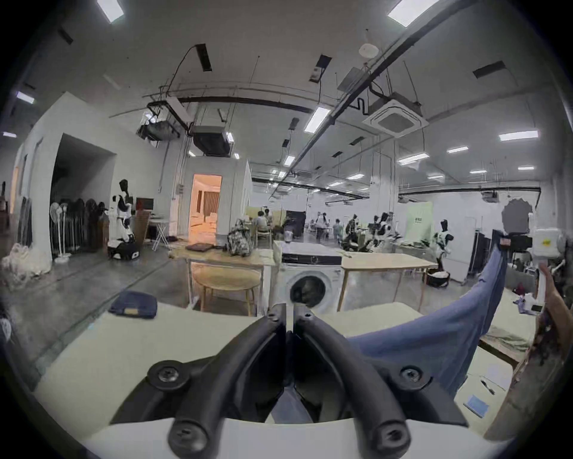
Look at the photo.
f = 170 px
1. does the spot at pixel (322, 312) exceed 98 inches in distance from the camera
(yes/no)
no
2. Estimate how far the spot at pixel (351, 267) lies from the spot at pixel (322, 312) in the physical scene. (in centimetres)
54.0 centimetres
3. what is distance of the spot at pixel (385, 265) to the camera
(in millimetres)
1679 millimetres
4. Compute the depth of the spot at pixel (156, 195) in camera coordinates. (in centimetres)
468.9 centimetres
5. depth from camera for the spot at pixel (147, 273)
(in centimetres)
216.7 centimetres
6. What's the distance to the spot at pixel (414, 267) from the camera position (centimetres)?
171.0 centimetres
